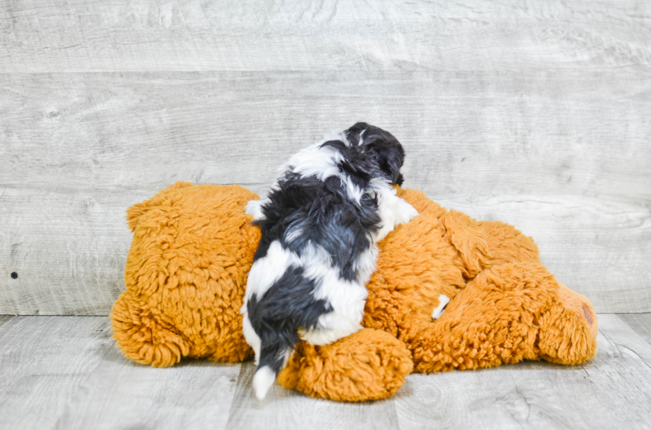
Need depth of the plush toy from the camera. Looking through the camera, the plush toy is about 78.7 cm away.
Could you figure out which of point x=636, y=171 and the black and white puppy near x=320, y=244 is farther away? Ranking point x=636, y=171 and the black and white puppy near x=320, y=244 by depth, the farther comes out as point x=636, y=171.
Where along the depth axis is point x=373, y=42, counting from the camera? The distance between the camera and point x=373, y=42 comes out to 98.2 cm.
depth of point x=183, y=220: Measured from the camera, point x=183, y=220 is 81.5 cm away.
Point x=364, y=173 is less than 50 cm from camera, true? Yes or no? No.
